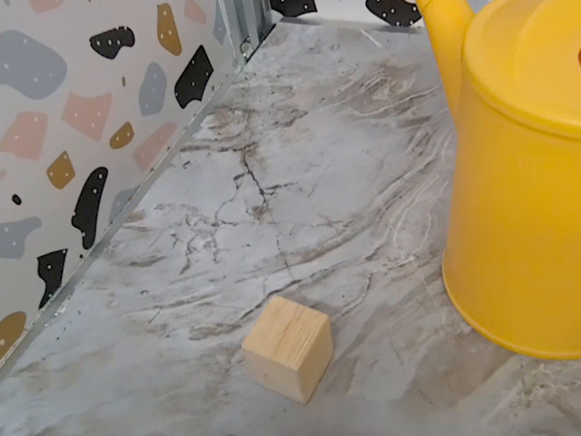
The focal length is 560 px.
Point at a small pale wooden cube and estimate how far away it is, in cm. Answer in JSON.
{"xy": [289, 341], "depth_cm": 24.7}
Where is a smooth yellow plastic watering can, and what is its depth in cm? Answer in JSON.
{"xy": [574, 54], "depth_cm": 19.1}
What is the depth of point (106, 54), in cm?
39.3
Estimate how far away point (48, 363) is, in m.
0.30
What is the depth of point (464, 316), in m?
0.27
